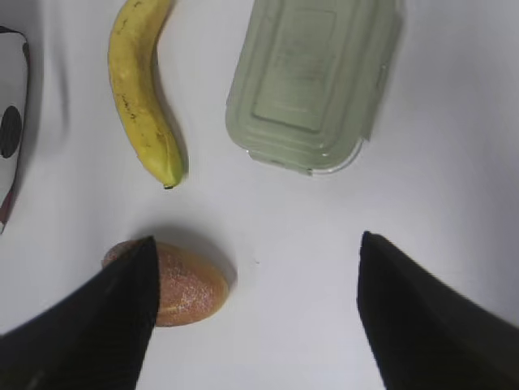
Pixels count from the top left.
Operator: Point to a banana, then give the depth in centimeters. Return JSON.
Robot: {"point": [142, 97], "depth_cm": 35.6}
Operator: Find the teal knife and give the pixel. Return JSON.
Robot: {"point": null}
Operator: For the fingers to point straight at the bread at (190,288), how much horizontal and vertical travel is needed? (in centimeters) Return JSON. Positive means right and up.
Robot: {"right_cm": -4.9, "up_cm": -12.7}
